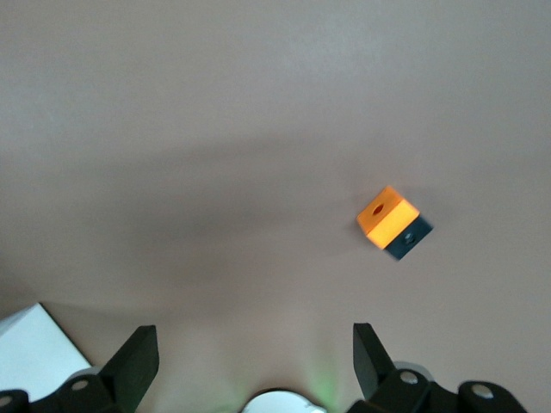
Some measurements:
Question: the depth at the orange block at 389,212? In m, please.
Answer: About 0.456 m

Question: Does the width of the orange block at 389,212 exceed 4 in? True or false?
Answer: False

